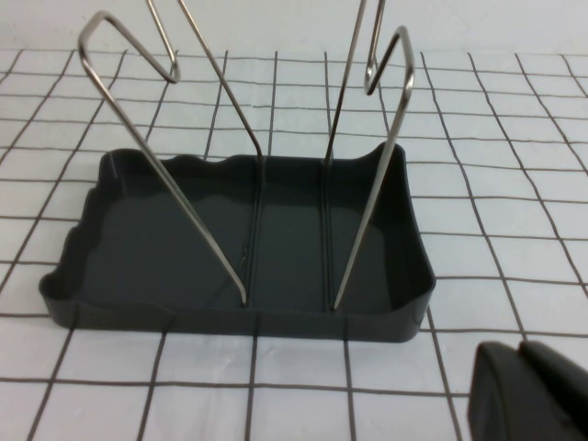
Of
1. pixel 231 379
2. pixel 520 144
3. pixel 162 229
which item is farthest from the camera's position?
pixel 520 144

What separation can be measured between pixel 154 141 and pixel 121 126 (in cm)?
3.7

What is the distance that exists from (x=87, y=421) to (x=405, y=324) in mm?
165

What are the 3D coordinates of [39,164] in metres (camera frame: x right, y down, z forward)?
(-0.189, -0.051, 0.421)

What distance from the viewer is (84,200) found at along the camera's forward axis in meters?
0.39

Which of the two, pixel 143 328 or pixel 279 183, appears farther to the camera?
pixel 279 183

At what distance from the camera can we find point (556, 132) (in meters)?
0.48

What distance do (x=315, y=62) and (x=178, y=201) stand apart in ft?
0.82

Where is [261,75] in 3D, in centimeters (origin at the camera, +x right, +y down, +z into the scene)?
(-3.0, -15.2, 54.0)

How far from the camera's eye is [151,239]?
1.198 feet

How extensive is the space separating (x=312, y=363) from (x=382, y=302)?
0.06 metres

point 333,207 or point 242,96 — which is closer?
point 333,207

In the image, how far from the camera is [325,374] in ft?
0.96

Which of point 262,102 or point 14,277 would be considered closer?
point 14,277

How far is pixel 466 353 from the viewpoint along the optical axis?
305 mm

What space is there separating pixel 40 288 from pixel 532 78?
48.1 centimetres

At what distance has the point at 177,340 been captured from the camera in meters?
0.30

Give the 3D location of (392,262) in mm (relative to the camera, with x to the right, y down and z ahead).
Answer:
(63, 19, 349)

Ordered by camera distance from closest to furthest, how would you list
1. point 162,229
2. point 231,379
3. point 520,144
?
point 231,379 → point 162,229 → point 520,144

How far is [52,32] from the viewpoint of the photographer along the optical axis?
56.4cm

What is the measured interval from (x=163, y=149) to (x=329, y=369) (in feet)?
0.79

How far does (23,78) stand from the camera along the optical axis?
52.4cm

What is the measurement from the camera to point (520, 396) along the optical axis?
92mm
